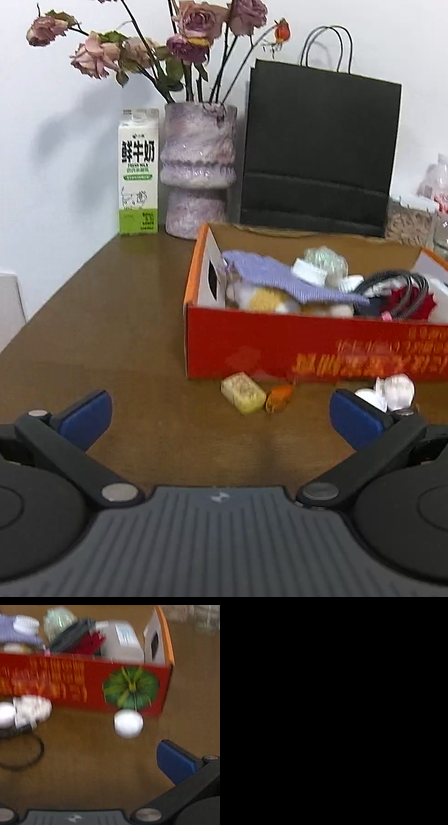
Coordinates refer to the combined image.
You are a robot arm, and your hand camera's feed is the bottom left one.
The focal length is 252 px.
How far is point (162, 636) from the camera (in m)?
0.309
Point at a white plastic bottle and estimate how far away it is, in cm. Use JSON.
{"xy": [124, 640], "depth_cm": 29.3}
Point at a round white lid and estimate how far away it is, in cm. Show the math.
Location: (128, 723)
Endpoints: (113, 724), (143, 724)
Span in the image = 143 − 113 = 30 px
Real span ≈ 3.2 cm
Distance from the camera = focal length × real span ÷ span in the image = 252 × 3.2 ÷ 30 = 26.9 cm
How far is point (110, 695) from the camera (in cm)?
26.9
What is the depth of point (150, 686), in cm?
25.1
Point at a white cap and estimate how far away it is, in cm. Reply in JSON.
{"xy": [26, 624], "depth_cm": 37.4}
